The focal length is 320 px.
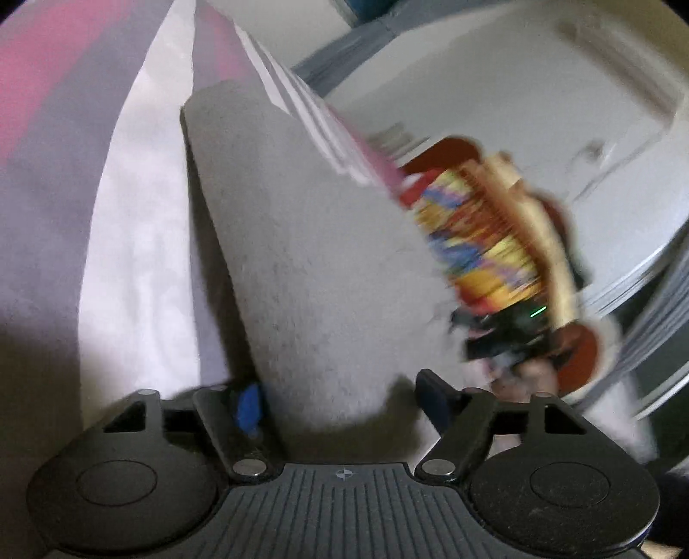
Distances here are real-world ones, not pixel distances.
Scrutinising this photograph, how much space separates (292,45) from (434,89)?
2.692ft

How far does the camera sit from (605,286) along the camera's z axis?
3.318ft

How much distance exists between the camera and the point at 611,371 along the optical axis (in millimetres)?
934

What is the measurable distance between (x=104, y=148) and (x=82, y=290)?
5.9cm

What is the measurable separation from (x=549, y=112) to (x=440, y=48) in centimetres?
81.8

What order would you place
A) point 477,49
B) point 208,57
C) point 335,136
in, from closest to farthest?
point 208,57 < point 335,136 < point 477,49

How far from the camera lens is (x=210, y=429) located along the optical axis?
7.1cm

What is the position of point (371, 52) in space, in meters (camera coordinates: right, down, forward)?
(0.130, -1.313, 1.267)

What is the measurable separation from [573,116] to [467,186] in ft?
3.322

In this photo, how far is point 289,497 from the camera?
0.172 feet

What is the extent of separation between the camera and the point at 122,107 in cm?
9.2

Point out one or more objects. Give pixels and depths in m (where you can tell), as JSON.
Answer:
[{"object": "grey pants", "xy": [309, 266]}, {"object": "striped bedsheet", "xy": [129, 223]}, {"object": "white cabinet", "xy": [538, 95], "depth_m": 1.156}]

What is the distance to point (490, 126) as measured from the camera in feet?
4.227

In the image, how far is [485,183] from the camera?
0.793m

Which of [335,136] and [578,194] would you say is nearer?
[335,136]

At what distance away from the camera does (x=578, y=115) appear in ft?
3.448

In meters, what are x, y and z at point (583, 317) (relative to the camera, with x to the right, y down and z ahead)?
(0.931, 0.056, 0.995)

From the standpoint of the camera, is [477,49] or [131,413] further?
[477,49]
